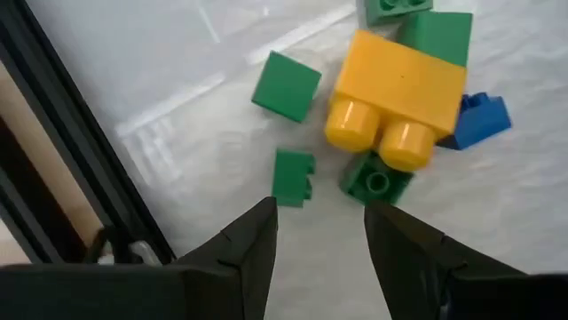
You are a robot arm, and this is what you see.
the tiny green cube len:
3.3cm
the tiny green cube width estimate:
2.0cm
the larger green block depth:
15.2cm
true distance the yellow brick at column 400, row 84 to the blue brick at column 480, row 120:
5.3cm
